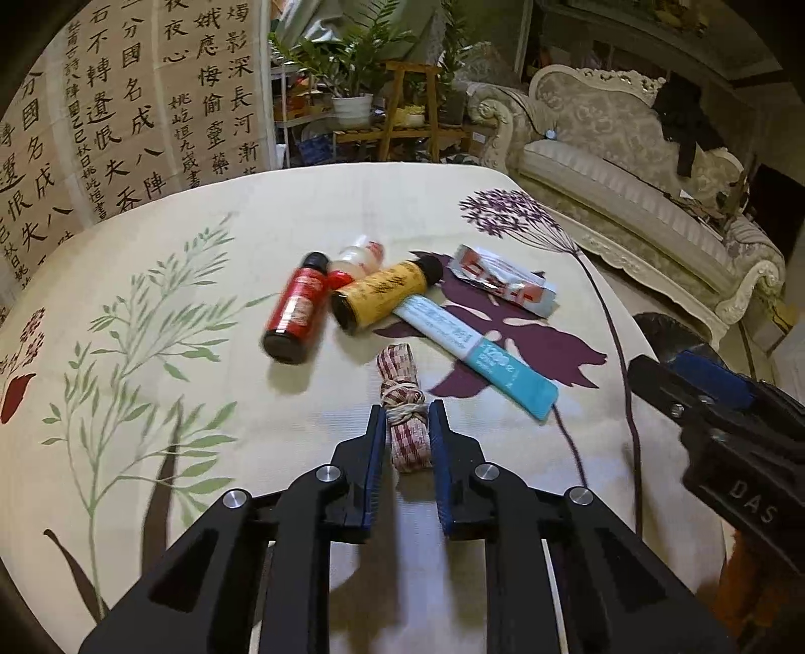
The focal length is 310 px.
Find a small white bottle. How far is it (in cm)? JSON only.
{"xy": [360, 256], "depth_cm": 17.0}
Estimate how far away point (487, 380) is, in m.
0.148
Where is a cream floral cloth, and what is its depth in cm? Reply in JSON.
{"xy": [251, 212], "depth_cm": 24.9}
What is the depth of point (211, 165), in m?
0.663
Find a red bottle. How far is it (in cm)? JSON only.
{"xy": [295, 314], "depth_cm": 14.2}
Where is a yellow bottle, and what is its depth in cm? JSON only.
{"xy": [382, 295], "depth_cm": 15.4}
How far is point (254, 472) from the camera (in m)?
0.111
